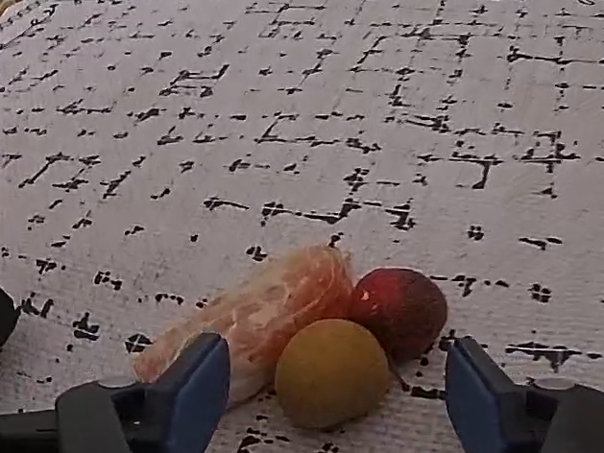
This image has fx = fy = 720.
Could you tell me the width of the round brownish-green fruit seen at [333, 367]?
2.7cm
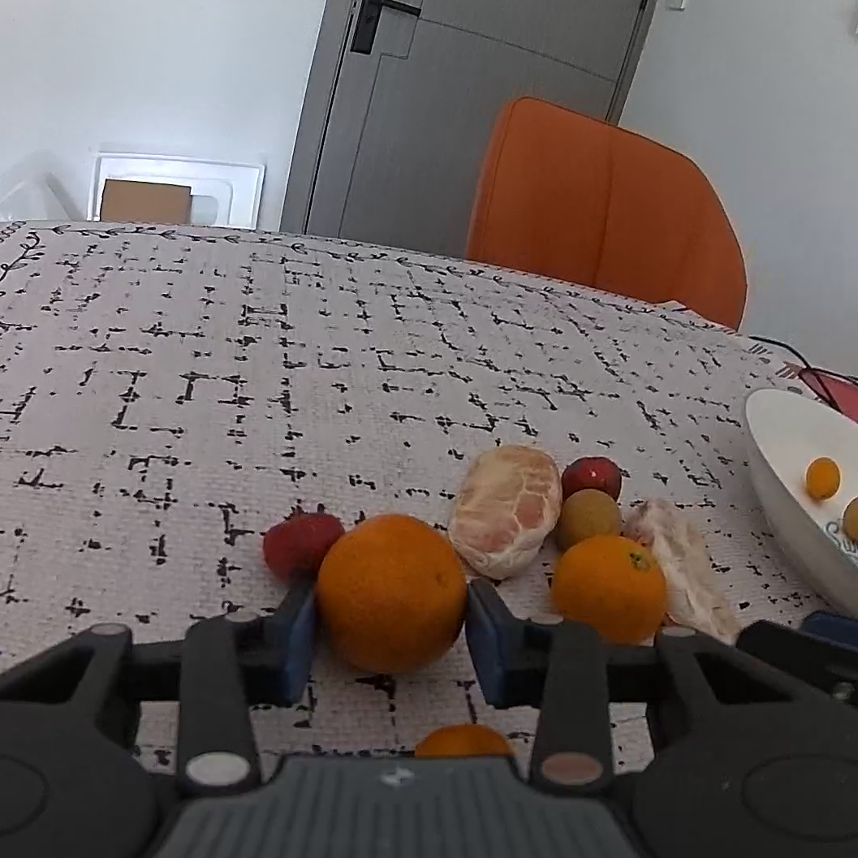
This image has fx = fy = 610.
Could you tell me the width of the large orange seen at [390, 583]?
3.4cm
